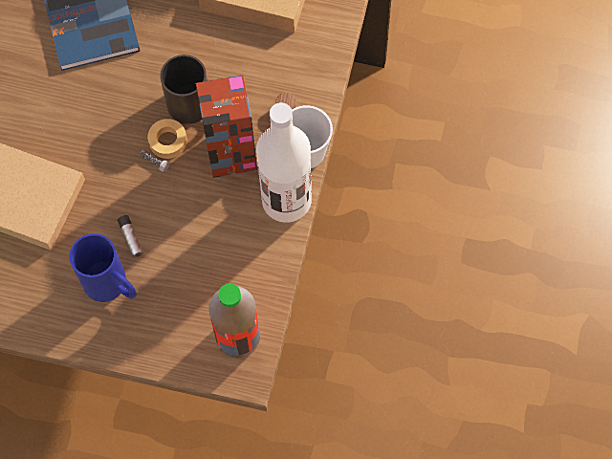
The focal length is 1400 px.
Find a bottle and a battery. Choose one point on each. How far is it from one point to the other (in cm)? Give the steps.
Bottle: pixel (284, 167), depth ≈ 194.4 cm
Battery: pixel (130, 236), depth ≈ 210.1 cm
Difference in the image plane ≈ 25.2 cm
Depth difference = 210.1 - 194.4 = 15.7 cm
Straight-line distance = √(difference in the image plane² + depth difference²) = √(25.2² + 15.7²) = 29.7 cm
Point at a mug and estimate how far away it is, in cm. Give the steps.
Position in the image: (183, 82)
Edge pixels: (178, 56), (194, 123)
Apparent size = √((194 - 178)² + (123 - 56)²) = 69 px
Real size ≈ 11.1 cm
Depth = focal length · real size / apparent size = 1400 · 11.1 / 69 = 225.2 cm
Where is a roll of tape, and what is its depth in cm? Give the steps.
Position in the image: (163, 128)
Edge pixels: (162, 119), (172, 157)
Apparent size = √((172 - 162)² + (157 - 119)²) = 39 px
Real size ≈ 6.4 cm
Depth = focal length · real size / apparent size = 1400 · 6.4 / 39 = 229.7 cm
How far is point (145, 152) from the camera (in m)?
2.16
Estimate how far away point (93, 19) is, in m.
2.24
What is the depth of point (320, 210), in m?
2.80
